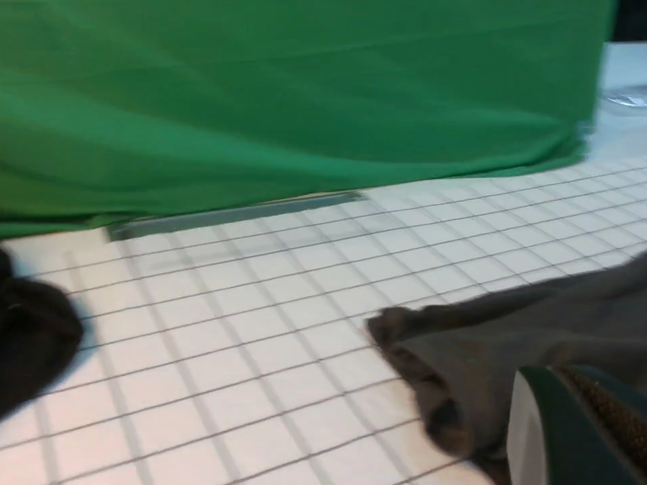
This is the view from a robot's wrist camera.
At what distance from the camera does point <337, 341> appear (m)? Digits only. 0.481
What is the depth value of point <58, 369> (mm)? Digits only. 418
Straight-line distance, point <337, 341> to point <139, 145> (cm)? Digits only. 27.7
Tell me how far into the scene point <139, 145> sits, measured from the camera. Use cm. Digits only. 59.1
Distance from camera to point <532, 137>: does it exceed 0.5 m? yes
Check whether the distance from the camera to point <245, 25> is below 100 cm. yes
